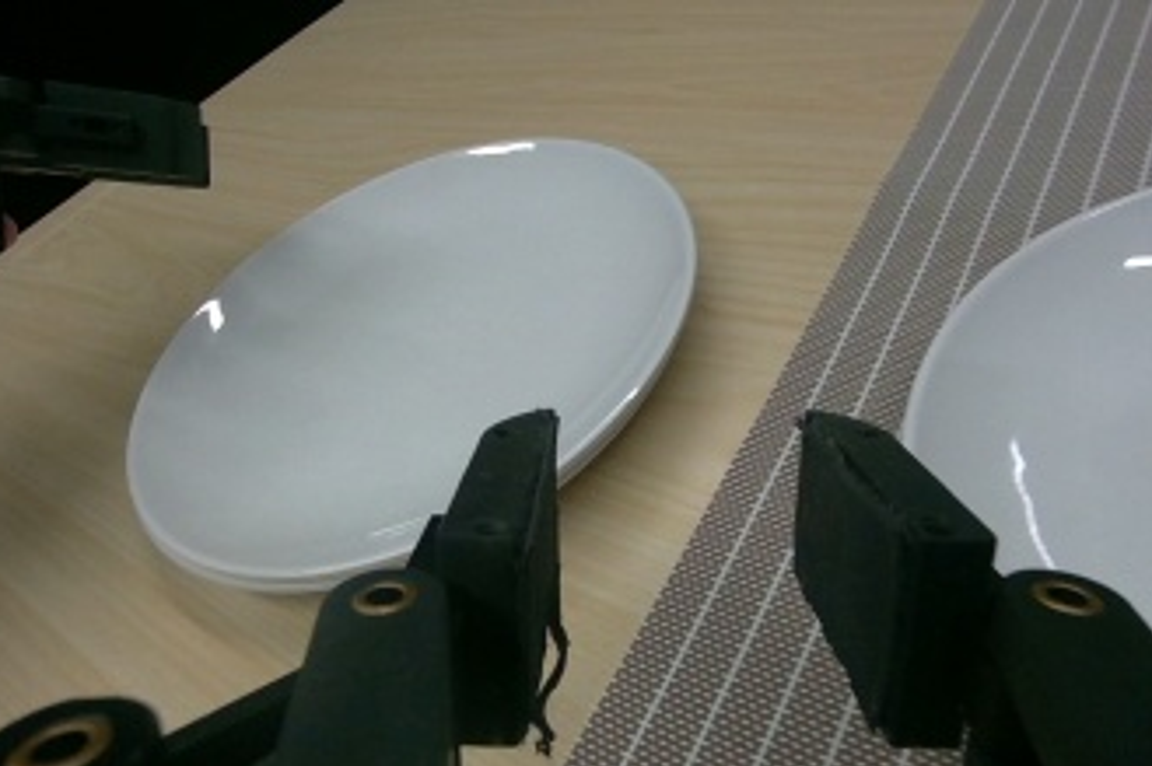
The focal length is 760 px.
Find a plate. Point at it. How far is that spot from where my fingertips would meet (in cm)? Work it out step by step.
Where the fingertips would meet: pixel (671, 477), depth ≈ 11.2 cm
Plate: pixel (467, 299), depth ≈ 29.0 cm
Ahead = object depth - fingertip depth = 29.0 - 11.2 = 17.8 cm
Right of the fingertips ≈ -6.3 cm
Down from the fingertips ≈ -5.5 cm
Straight-line distance = √(ahead² + right² + down²) = √(17.8² + (-6.3)² + (-5.5)²) = 19.7 cm
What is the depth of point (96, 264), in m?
0.411
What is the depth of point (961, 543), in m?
0.066
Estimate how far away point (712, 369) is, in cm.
23.7
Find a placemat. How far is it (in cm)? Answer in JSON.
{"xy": [1104, 96], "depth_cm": 26.6}
